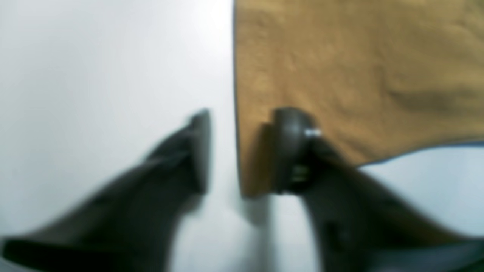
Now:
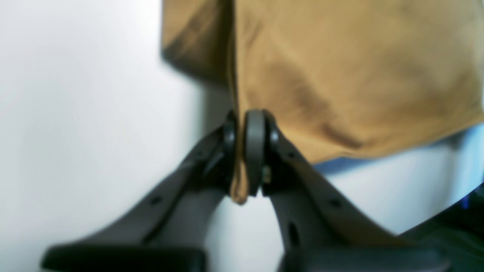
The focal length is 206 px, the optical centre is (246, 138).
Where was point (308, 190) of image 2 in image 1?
on the gripper
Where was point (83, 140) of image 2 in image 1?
out of view
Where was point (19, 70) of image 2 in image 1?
out of view
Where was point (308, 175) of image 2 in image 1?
on the gripper
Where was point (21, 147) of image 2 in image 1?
out of view
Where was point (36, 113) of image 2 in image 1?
out of view
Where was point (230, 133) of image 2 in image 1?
moved
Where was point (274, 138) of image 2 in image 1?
moved
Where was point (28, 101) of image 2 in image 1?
out of view
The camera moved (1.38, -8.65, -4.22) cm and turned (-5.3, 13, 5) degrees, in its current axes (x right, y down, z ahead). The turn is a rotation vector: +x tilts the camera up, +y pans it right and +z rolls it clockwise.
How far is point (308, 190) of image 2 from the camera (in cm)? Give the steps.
Match in image 1: it moves with the camera, so can't triangulate
Depth ~ 6.7 cm
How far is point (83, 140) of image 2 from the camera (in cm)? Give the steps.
Match in image 1: out of view, so can't triangulate
Depth ~ 12.5 cm
